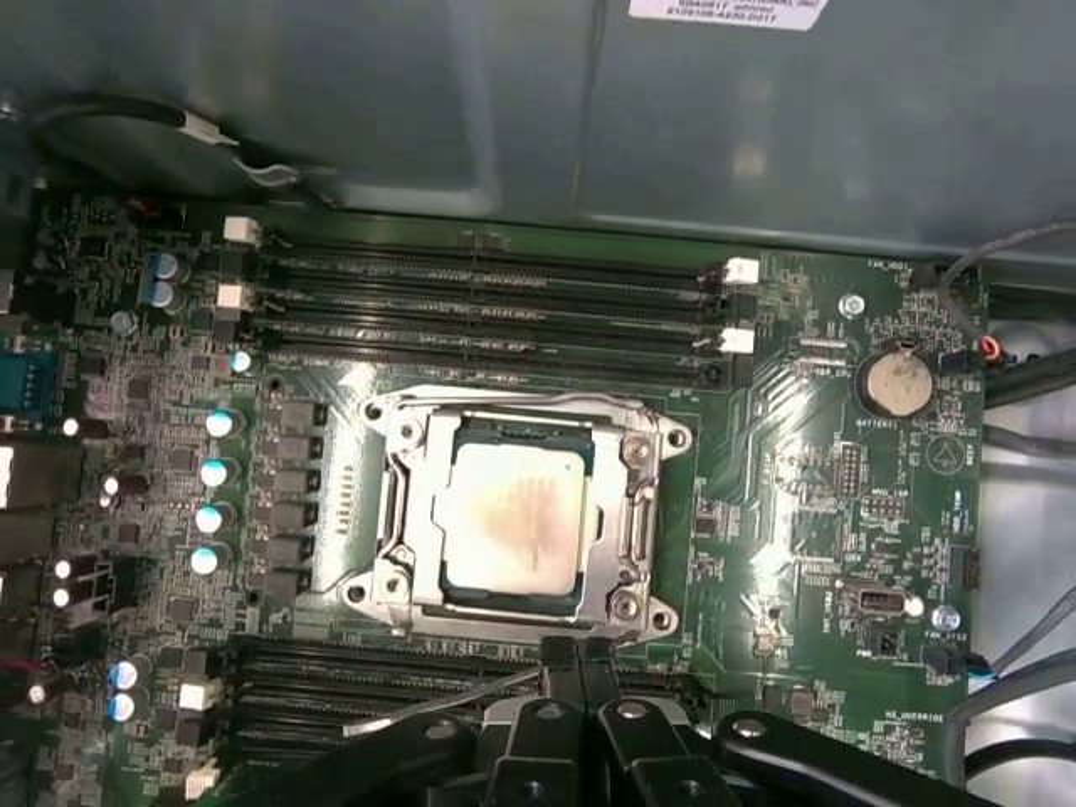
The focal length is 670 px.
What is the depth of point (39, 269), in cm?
20.3
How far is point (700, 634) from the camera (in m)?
0.20
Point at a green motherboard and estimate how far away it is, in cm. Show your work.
Position in the image: (812, 564)
Edge pixels: (63, 501), (975, 504)
Apparent size = √((975 − 63)² + (504 − 501)²) = 912 px
Real size ≈ 28.3 cm
Depth = focal length × real size ÷ apparent size = 670 × 28.3 ÷ 912 = 20.8 cm
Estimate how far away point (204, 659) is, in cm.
18.5
